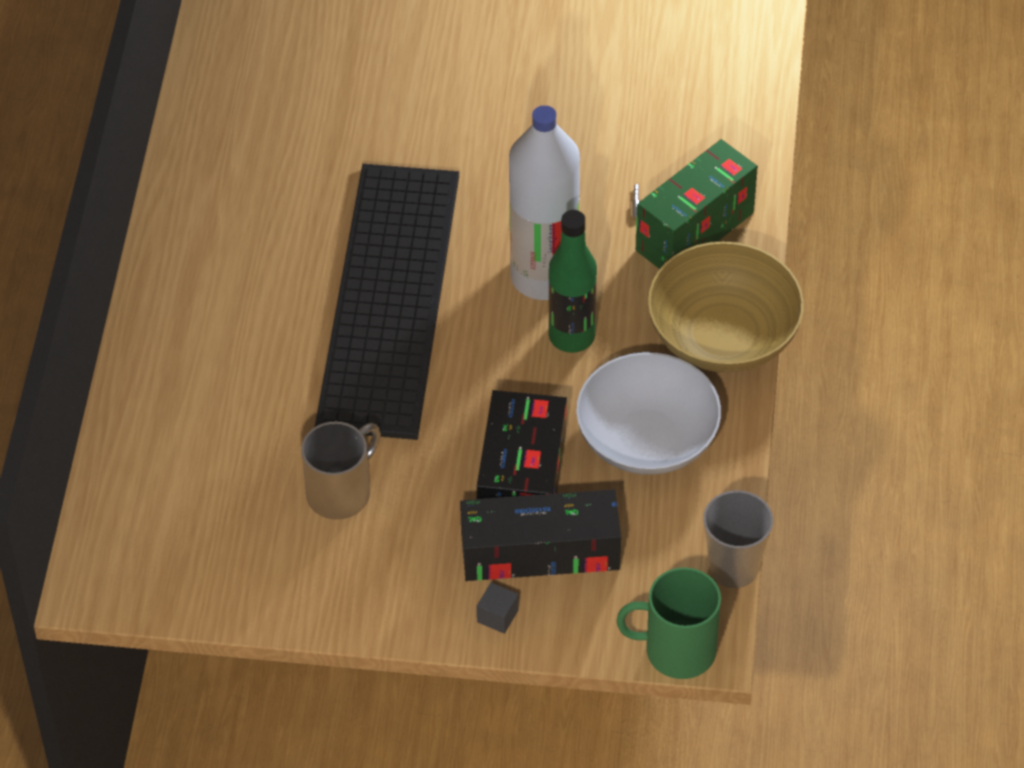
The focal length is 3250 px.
Question: Taking depth into account, what's the distance between the block at column 497, row 608 and the spot at column 779, row 427 (m)? Roughly is fine. Digits only.
Answer: 1.1

Question: Give the depth of the box at column 696, row 204 relative to the camera. (Unit: m) Roughly is fine. Digits only.
Answer: 4.2

Question: Compute the depth of the block at column 497, row 608 in camera coordinates. (Unit: m) Roughly is fine. Digits only.
Answer: 3.9

Question: distance camera the keyboard at column 389, row 300
(Unit: m) Roughly is fine. Digits only.
Answer: 4.2

Question: From this vantage point, how far off is the bottle at column 540, row 199 (m)? Roughly is fine. Digits only.
Answer: 4.0

Question: Out of the spot at column 779, row 427 and the spot at column 693, row 394, which one is the farther away?
Answer: spot at column 779, row 427

Question: Which one is less deep in the scene, the spot at column 752, row 119 or the spot at column 795, row 233?
Answer: spot at column 752, row 119

